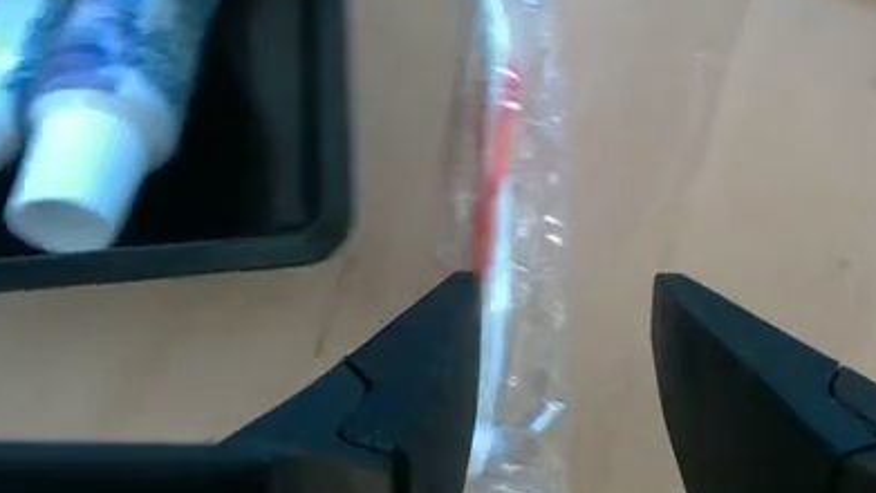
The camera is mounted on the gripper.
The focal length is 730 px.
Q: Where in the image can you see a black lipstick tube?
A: No black lipstick tube in this image
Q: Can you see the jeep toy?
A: No
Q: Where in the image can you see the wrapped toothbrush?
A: [505, 104]
